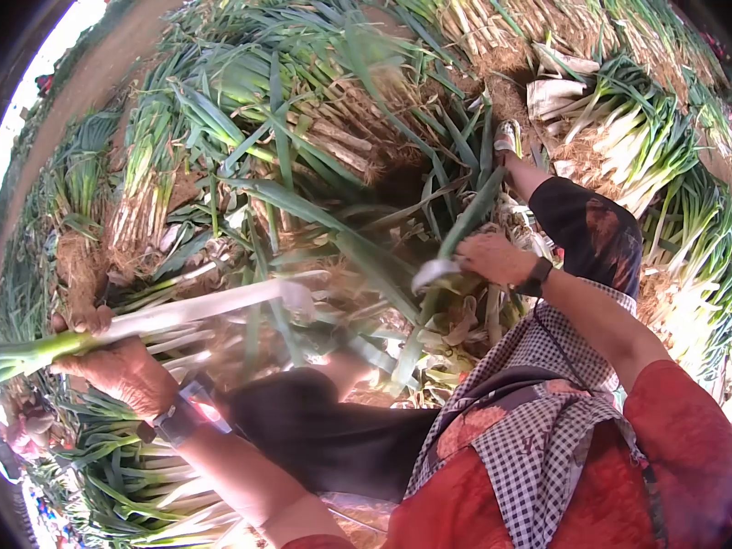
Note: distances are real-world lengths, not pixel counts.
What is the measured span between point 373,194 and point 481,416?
52.6 centimetres

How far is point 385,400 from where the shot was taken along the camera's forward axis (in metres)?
0.71

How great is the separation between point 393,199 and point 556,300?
0.42 m

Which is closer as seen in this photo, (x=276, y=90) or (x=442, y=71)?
(x=276, y=90)

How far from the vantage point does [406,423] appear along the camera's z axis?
35.3 centimetres

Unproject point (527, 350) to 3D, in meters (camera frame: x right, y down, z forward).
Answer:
(0.257, 0.119, 0.384)

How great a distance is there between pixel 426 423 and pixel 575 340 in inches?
10.42

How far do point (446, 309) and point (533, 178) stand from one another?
1.222ft

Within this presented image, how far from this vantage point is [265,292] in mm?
335

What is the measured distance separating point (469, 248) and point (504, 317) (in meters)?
0.21

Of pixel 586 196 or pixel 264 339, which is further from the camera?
pixel 264 339

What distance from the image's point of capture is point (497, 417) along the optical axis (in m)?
0.29

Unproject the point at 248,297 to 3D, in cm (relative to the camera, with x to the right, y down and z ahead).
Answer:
(-14.3, 2.6, 31.9)

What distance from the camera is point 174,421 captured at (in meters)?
0.20

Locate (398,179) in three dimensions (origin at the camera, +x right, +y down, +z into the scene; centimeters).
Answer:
(7.6, -22.5, 63.6)

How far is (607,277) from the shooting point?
32.2 centimetres

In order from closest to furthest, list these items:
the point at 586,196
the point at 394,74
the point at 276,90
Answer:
the point at 586,196 < the point at 276,90 < the point at 394,74

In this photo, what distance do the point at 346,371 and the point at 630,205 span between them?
99.5 cm

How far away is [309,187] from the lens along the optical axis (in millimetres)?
659

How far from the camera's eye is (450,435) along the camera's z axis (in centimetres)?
30.7

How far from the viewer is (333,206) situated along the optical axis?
64.2 centimetres

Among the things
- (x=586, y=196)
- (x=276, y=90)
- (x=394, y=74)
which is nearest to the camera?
(x=586, y=196)
